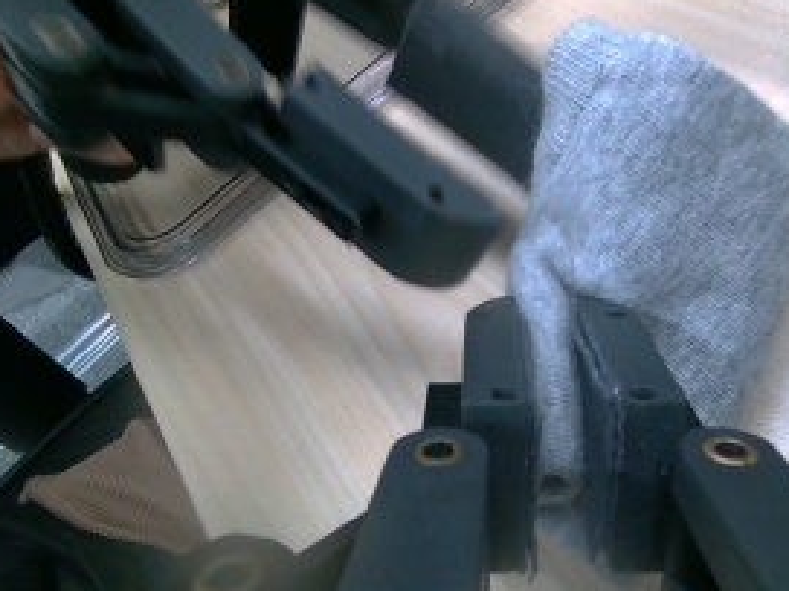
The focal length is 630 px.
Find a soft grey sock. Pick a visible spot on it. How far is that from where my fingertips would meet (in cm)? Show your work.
Where the fingertips would meet: at (538, 347), depth ≈ 11.2 cm
Soft grey sock: at (677, 175), depth ≈ 8.6 cm
Forward = object depth - fingertip depth = 8.6 - 11.2 = -2.6 cm
Right of the fingertips ≈ 1.7 cm
Down from the fingertips ≈ -2.5 cm
Total distance = √(forward² + right² + down²) = √((-2.6)² + 1.7² + (-2.5)²) = 4.0 cm
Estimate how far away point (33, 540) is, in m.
0.25
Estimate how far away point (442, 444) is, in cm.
6.5
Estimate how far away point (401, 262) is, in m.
0.11
